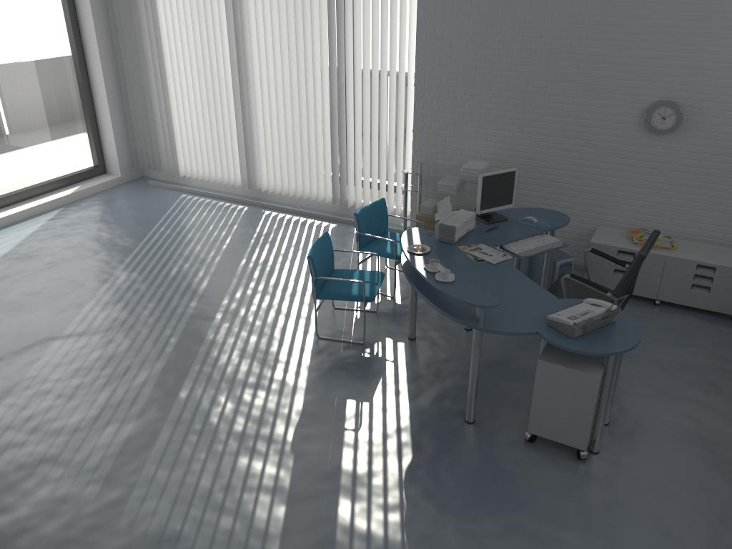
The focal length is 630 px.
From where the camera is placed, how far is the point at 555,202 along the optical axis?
6017 millimetres

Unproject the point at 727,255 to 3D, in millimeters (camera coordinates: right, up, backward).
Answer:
(2992, 157, -5248)

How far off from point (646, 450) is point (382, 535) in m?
1.74

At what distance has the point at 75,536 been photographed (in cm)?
328

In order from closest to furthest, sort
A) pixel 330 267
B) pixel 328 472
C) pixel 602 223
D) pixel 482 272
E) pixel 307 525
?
pixel 307 525 < pixel 328 472 < pixel 482 272 < pixel 330 267 < pixel 602 223

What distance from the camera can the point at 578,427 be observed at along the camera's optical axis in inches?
146

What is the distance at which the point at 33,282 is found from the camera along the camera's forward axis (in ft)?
19.3

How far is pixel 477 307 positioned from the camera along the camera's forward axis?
3644 mm

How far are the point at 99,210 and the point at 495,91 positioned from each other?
15.8 ft

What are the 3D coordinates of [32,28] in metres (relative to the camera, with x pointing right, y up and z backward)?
(-3.85, 2.83, -7.32)

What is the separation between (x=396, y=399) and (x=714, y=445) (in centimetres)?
199

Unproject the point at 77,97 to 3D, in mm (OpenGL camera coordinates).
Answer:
(-3654, 2241, -8030)

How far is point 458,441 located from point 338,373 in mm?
1060

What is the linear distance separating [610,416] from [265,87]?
5121 millimetres

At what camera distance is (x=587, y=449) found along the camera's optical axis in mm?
3860

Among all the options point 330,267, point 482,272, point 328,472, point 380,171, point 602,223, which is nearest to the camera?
point 328,472

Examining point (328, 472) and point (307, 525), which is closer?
point (307, 525)

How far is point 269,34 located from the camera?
22.6 feet

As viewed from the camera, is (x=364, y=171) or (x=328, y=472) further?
(x=364, y=171)

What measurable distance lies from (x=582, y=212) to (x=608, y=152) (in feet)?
1.98

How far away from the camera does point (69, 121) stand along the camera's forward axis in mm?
7999

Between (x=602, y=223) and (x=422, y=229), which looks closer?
(x=422, y=229)

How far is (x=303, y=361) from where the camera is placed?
4.72 m
